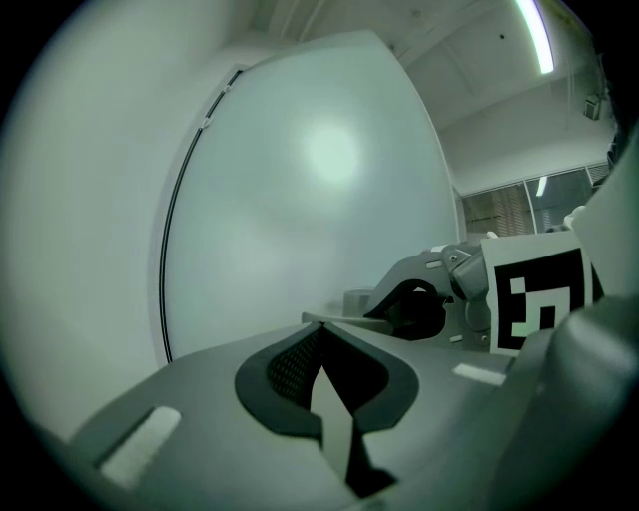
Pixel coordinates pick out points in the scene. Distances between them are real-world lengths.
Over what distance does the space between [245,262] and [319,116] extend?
25.12 inches

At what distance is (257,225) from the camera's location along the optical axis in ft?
1.510

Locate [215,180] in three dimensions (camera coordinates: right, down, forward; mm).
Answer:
(-389, -273, 462)

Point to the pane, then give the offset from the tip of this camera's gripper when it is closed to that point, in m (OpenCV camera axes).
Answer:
(319,201), offset (-0.007, -0.223, 0.362)

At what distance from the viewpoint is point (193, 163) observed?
1.524 ft

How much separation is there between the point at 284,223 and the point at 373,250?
309mm

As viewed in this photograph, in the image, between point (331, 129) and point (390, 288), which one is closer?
point (390, 288)

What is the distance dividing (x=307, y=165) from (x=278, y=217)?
20.9 centimetres

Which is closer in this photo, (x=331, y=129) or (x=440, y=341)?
(x=440, y=341)

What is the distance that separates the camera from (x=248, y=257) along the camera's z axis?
45.6 centimetres

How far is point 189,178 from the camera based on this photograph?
1.512ft

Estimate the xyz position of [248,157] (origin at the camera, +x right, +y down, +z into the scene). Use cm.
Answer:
(-26.4, -35.6, 47.0)

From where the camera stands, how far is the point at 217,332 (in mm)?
434

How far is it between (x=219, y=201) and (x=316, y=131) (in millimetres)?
444

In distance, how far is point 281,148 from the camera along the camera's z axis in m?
0.476

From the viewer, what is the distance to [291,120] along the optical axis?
0.483 metres

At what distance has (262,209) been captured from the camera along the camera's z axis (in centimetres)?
46.3

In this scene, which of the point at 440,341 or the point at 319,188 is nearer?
the point at 440,341
